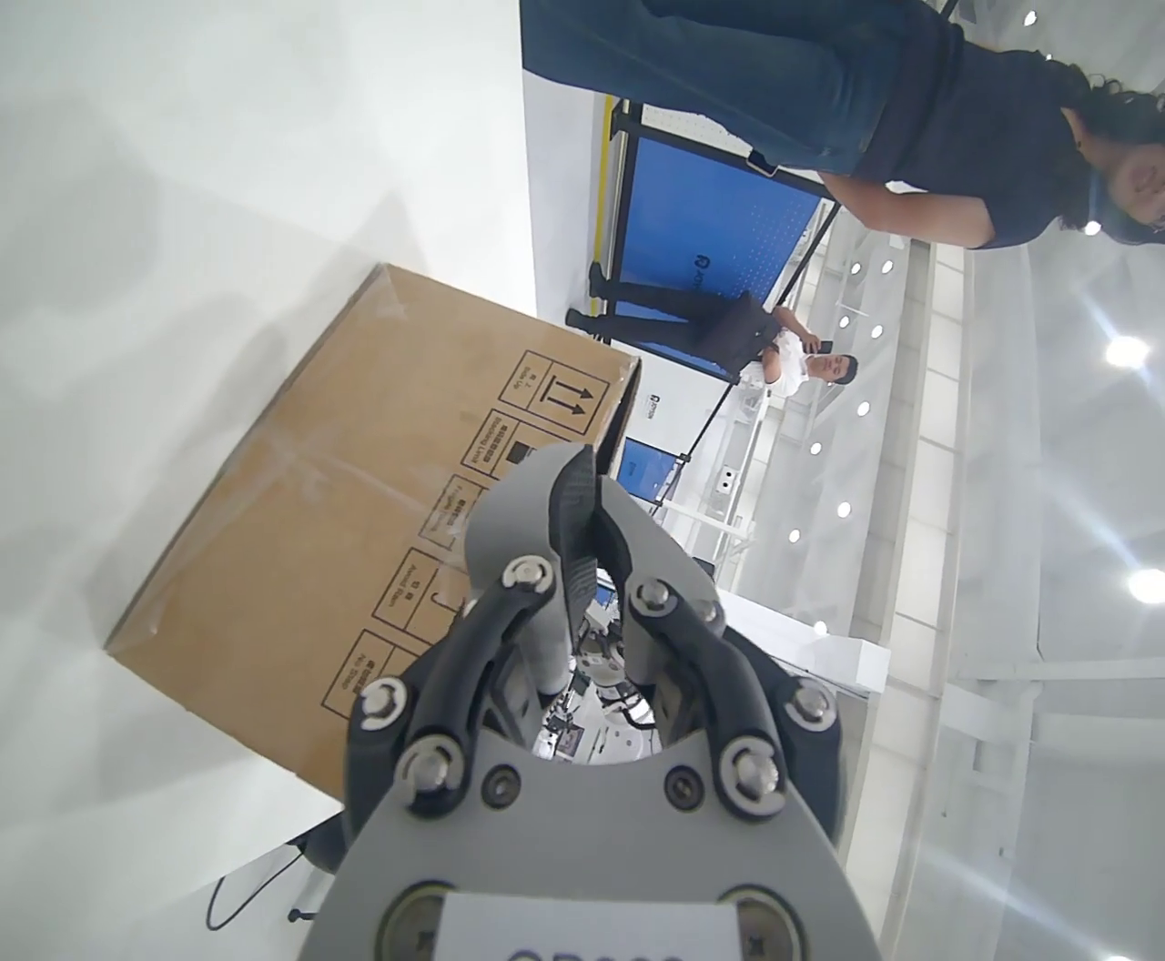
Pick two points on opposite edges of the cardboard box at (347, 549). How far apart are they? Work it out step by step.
Actual size ≈ 22.9 cm
Edge pixels: (212, 723), (529, 318)
Size in the image = √((529 - 212)² + (723 - 318)²) = 514 px
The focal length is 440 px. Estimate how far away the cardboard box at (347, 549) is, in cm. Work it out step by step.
Distance = focal length × actual size / size in the image = 440 × 22.9 / 514 = 19.6 cm
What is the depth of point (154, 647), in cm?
17.1
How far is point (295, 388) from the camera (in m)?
0.21
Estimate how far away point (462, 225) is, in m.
0.30
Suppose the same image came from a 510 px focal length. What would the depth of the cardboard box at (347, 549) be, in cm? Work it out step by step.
Distance = focal length × actual size / size in the image = 510 × 22.9 / 514 = 22.7 cm
